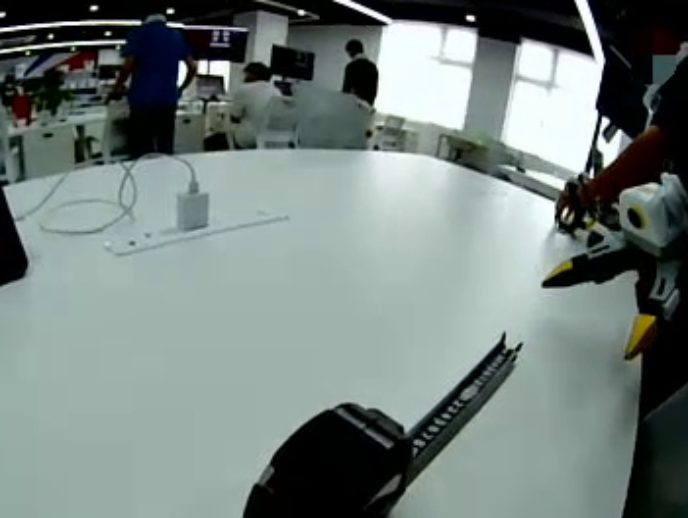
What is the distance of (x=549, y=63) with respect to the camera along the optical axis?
15.210ft

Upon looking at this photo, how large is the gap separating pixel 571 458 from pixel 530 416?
0.176ft

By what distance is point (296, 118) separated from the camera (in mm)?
1786

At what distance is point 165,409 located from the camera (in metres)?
0.252

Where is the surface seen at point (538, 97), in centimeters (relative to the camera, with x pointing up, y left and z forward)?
(223.3, -256.4, 482.2)

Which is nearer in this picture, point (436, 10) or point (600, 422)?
point (600, 422)

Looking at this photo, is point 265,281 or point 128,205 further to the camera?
point 128,205

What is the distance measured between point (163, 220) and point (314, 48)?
6775 mm

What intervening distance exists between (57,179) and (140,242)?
0.500 m

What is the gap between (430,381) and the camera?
338mm

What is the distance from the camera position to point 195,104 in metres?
3.323

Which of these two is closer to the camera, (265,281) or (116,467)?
(116,467)

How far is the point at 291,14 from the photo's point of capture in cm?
581.5

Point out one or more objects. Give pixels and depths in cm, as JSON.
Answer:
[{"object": "case", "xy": [324, 499], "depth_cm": 14.0}]

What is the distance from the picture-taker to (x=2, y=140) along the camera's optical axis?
207.0 centimetres

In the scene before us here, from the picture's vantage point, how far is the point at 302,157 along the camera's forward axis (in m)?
1.265

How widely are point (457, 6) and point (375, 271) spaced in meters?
6.061

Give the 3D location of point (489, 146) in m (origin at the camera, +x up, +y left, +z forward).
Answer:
(1.470, -1.822, 4.924)
